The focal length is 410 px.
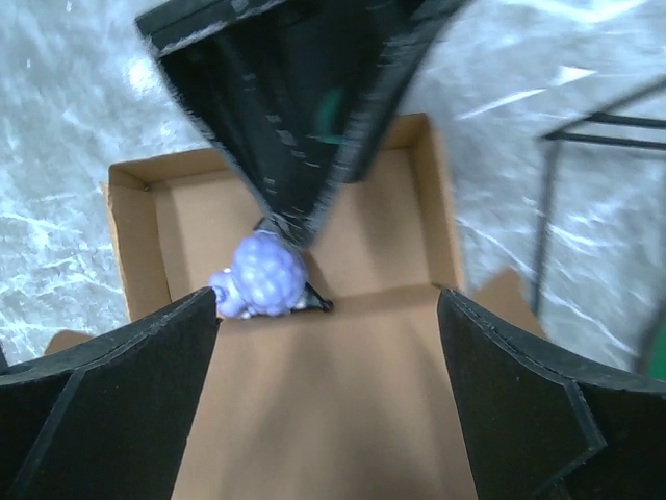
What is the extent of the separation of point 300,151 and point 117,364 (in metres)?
0.076

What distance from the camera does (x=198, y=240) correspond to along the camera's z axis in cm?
26.6

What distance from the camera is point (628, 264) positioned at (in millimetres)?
279

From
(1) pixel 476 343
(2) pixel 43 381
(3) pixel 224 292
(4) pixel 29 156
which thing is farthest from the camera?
(4) pixel 29 156

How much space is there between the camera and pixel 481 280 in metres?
0.275

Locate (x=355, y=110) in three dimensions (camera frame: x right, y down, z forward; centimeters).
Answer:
(0.4, -3.7, 11.1)

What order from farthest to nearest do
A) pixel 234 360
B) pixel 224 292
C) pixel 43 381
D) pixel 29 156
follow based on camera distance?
pixel 29 156
pixel 224 292
pixel 234 360
pixel 43 381

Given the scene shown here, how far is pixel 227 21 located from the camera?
9.6 centimetres

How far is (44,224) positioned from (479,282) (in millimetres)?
288

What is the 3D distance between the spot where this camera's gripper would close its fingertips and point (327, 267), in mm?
121

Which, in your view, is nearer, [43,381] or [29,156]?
[43,381]

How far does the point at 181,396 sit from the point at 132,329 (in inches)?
1.07

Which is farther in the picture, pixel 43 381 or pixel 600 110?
pixel 600 110

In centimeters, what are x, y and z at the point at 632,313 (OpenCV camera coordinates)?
(20.1, 4.5, 28.0)

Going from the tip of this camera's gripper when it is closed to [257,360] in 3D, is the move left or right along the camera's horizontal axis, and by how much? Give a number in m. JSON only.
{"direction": "left", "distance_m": 0.037}

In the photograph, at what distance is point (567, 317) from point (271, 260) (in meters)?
0.205

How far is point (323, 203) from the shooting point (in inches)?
5.35

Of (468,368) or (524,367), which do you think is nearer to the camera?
(524,367)

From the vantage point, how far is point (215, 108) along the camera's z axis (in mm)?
122

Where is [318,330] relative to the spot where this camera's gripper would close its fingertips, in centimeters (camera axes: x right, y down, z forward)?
(-0.6, 2.5, 6.7)

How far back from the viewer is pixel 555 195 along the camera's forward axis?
27.6 cm

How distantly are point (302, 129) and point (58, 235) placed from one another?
8.83 inches

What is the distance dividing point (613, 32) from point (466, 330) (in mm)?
276

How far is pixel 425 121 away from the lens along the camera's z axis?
23.5 centimetres

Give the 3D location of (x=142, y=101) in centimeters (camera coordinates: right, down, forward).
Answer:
(-12.9, -9.5, 26.3)

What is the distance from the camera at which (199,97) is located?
11.7cm

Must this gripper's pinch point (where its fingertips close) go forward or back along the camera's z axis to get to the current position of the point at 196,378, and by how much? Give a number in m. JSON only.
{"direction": "back", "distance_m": 0.021}
